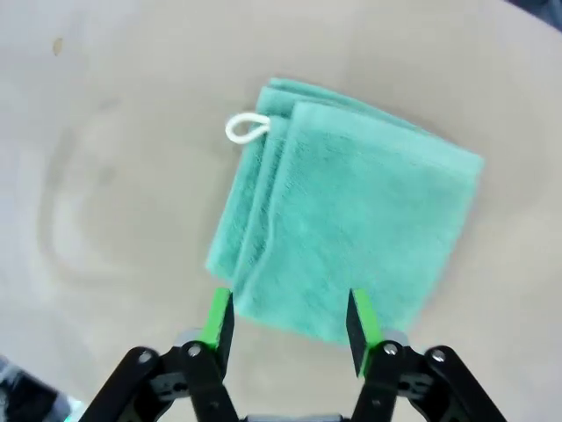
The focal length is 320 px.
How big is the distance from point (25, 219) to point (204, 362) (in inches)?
13.80

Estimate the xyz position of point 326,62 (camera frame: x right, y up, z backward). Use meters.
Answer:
(0.034, 0.118, -0.223)

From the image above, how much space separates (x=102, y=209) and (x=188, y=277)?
0.11 meters

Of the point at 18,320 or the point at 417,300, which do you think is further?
the point at 18,320

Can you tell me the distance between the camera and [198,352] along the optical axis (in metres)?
0.10

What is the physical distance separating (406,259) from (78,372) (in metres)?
0.45

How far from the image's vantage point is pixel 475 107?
0.22 m

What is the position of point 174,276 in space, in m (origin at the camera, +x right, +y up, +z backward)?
(-0.102, -0.055, -0.287)

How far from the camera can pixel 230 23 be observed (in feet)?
0.72

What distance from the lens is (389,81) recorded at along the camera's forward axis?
0.22 metres

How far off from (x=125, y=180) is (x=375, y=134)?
216 mm

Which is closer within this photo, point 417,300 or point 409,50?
point 409,50

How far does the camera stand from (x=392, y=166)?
0.693 ft

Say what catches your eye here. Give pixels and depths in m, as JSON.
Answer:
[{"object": "sea-green terry towel", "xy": [354, 219], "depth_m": 0.229}]

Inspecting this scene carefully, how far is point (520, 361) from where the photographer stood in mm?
276

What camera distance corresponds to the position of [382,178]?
8.49 inches

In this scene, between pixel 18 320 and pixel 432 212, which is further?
pixel 18 320

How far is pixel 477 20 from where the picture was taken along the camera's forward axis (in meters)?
0.20
